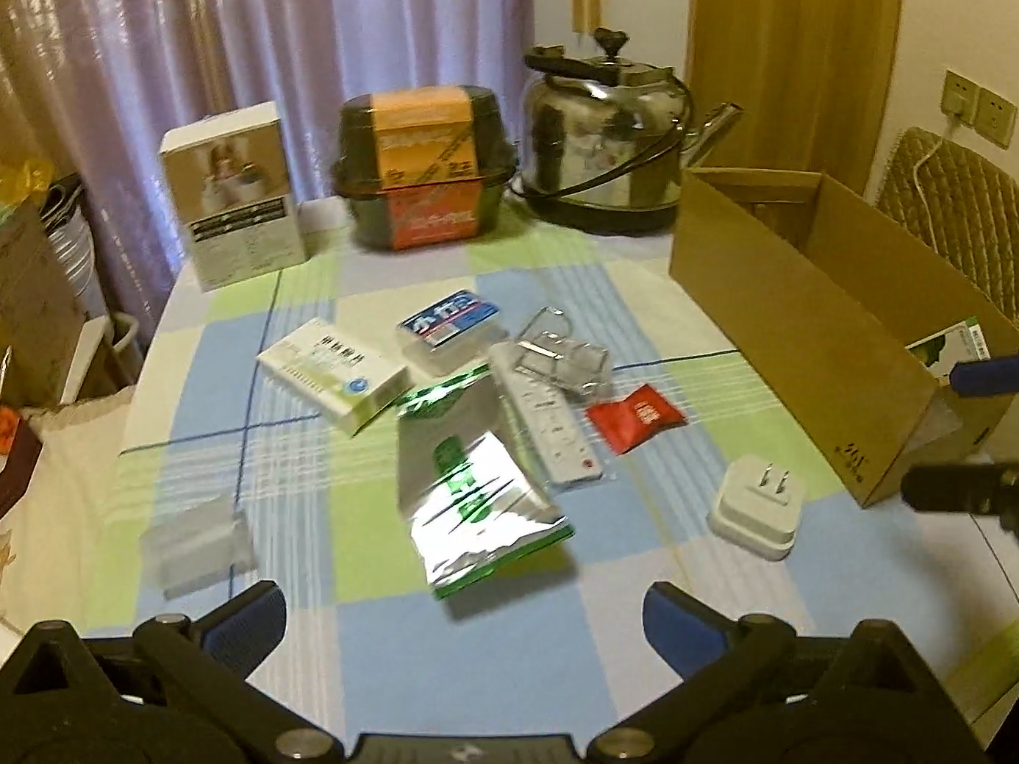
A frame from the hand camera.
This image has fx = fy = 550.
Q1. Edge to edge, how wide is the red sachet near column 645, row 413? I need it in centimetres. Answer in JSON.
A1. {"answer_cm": 3.5}

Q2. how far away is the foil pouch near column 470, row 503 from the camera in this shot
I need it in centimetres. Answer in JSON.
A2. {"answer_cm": 30.7}

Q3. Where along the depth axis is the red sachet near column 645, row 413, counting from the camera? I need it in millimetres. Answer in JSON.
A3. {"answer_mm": 396}

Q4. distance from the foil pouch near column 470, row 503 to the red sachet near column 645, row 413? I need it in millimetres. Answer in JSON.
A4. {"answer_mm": 170}

